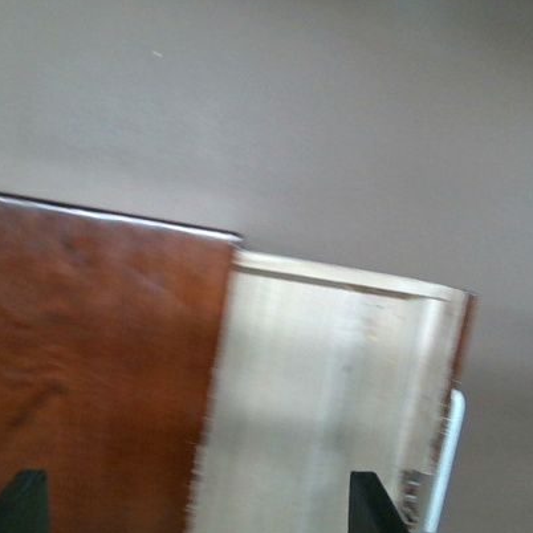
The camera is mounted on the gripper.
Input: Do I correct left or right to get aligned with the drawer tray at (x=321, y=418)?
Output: Right
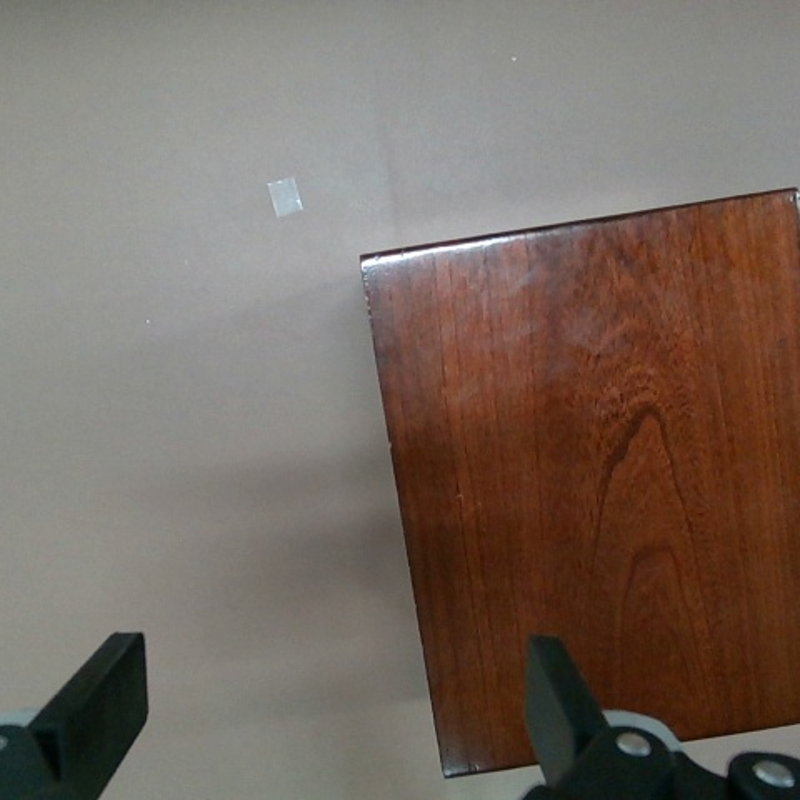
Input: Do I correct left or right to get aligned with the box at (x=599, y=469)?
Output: Right
